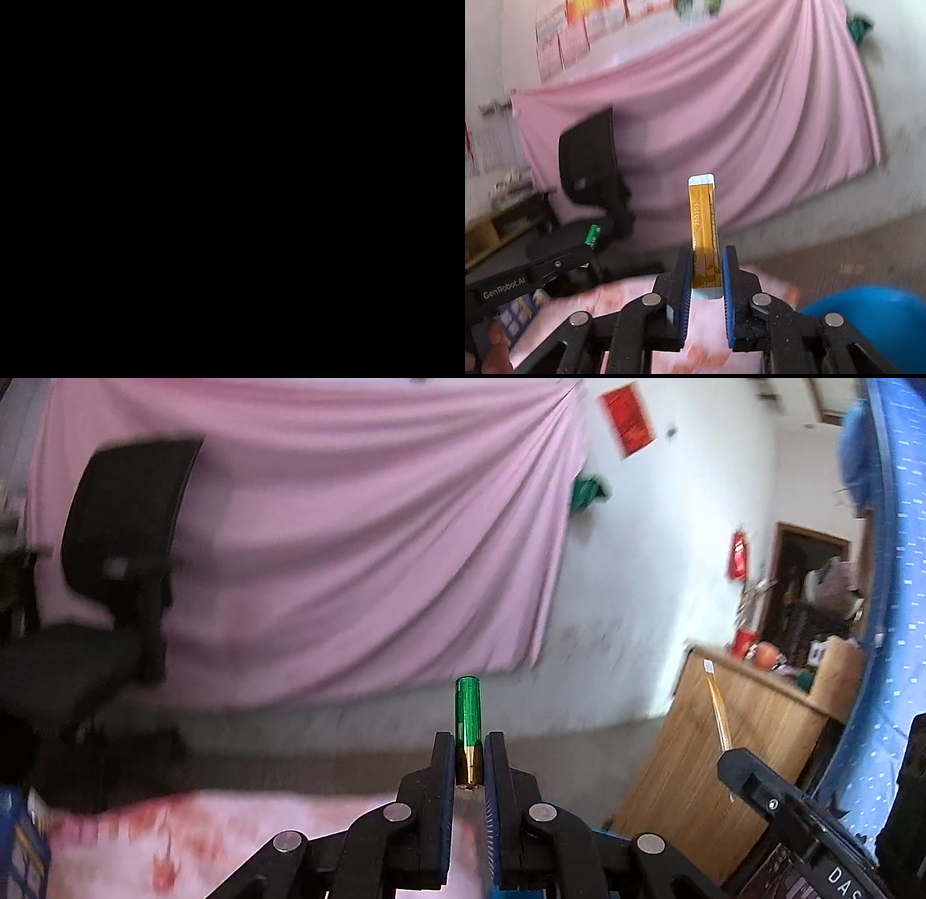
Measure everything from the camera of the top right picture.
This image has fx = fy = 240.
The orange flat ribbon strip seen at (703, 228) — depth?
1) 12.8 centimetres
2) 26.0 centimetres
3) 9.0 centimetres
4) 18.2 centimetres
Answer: 1) 12.8 centimetres
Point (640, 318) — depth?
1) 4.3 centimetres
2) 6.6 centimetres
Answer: 2) 6.6 centimetres
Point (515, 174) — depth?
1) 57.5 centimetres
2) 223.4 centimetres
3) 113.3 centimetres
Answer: 3) 113.3 centimetres
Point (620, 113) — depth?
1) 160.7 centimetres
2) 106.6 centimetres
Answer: 2) 106.6 centimetres
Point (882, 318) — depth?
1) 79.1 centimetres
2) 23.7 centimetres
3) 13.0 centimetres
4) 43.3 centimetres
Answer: 2) 23.7 centimetres
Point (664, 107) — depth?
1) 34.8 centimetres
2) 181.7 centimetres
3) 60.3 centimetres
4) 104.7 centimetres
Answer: 4) 104.7 centimetres
